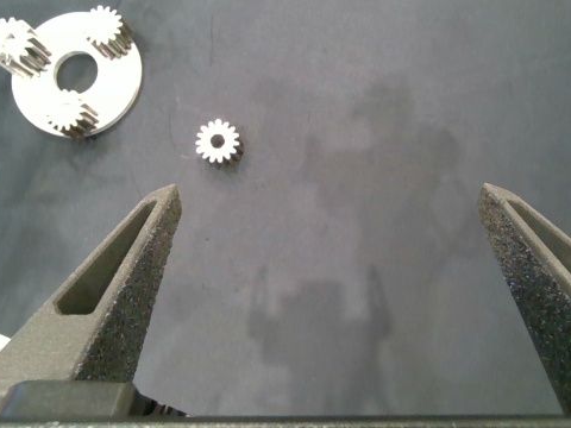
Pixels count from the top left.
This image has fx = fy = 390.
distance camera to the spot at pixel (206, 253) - 38.5 centimeters
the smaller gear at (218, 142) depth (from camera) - 38.3 centimeters
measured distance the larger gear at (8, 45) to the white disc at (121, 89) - 11.0 centimeters
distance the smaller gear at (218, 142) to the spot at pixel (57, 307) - 31.7 centimeters
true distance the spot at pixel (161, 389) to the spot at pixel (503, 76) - 46.1 centimeters
